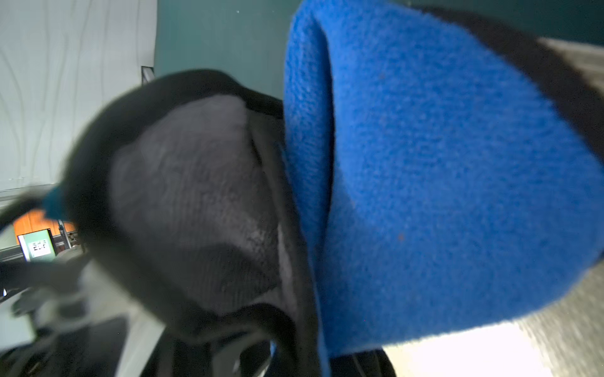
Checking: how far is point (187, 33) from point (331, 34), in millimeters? 256 millimeters.
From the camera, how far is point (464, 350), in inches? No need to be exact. 4 inches.
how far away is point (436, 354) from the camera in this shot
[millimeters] 111 millimeters.
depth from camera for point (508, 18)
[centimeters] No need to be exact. 7 centimeters.
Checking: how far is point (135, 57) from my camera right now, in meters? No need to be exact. 0.35 meters.
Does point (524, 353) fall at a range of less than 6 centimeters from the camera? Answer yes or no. No.
